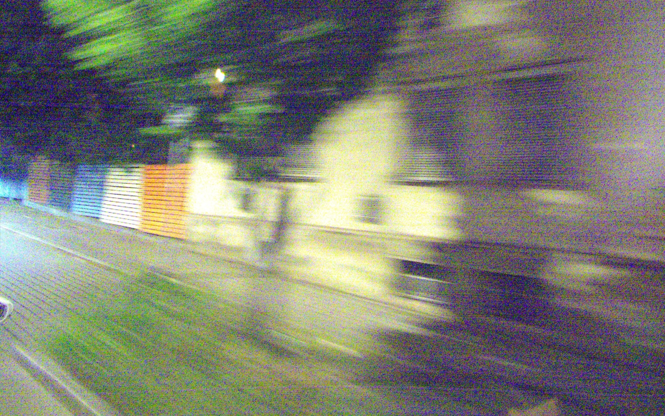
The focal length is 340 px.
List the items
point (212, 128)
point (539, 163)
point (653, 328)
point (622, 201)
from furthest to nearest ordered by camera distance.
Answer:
point (539, 163), point (622, 201), point (653, 328), point (212, 128)

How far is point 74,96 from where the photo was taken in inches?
563

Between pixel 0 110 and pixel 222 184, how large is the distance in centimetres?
991

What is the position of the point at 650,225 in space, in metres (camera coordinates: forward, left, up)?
(3.96, -3.67, -0.09)

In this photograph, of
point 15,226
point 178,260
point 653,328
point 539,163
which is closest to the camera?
point 653,328

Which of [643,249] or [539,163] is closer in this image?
[643,249]

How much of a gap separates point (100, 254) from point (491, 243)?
7.18 m

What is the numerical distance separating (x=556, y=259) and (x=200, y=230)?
702 cm

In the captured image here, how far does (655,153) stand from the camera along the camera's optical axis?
3.95 m

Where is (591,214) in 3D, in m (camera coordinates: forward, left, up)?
(4.28, -3.22, 0.03)

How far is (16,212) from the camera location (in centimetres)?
1157

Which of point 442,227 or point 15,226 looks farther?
point 15,226

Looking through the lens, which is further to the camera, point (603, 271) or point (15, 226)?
point (15, 226)

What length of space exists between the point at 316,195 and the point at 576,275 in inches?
162

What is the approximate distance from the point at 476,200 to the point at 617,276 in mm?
1821

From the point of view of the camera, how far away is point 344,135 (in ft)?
20.1

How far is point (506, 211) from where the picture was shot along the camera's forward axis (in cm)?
477

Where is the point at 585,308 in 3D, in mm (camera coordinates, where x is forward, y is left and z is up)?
(4184, -3074, -1070)

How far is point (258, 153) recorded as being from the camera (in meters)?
2.91

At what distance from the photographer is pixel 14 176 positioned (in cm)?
1812

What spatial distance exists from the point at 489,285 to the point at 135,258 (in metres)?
6.49

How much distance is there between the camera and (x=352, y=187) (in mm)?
6032

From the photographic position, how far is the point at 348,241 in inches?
233
